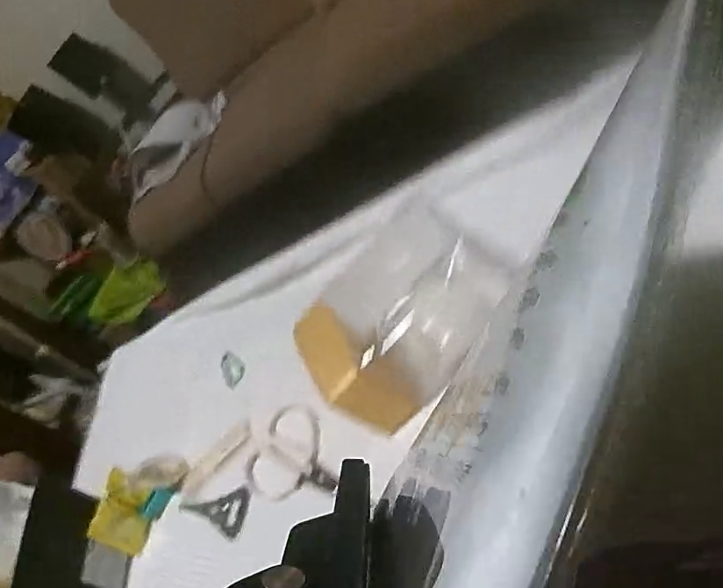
The surface at <246, 133> appears at a camera distance of 1.04 m.
In this image, the depth of the surface at <115, 496> is roughly 0.46 m.
Looking through the camera, the surface at <537, 37> is about 0.80 m away.
The estimated depth of the surface at <225, 367> from the camera is 0.53 m.
The actual distance between the surface at <225, 367> and the surface at <221, 33> is close to 1.23 m.
The estimated distance from the surface at <246, 133> to the surface at <115, 496> is 0.78 m.
From the lens, the surface at <528, 53> is about 0.82 m away.
